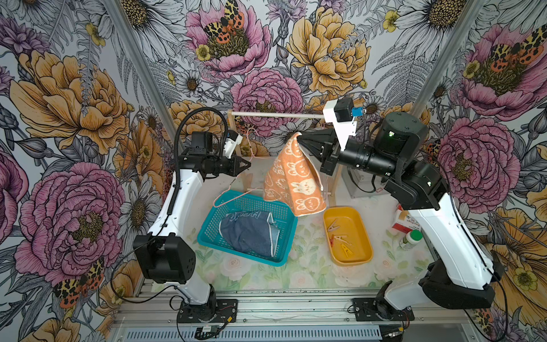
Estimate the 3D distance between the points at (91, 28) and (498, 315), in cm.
151.9
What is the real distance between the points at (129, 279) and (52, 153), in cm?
52.1
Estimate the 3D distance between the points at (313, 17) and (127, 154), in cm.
83.6
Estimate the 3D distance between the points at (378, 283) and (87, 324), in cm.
95.4
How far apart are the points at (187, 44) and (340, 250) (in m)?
1.01
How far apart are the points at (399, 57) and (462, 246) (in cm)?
79.6
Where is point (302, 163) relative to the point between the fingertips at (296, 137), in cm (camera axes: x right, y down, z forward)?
1.7, 5.4, 3.0
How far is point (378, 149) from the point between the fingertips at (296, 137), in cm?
17.0
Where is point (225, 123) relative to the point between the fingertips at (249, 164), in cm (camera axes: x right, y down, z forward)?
-5.8, -12.2, -12.4
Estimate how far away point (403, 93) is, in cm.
98.9
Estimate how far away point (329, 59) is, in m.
0.88
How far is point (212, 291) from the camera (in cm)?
68.5
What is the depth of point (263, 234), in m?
0.88
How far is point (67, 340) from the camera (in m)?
0.58
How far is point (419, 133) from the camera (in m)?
0.34
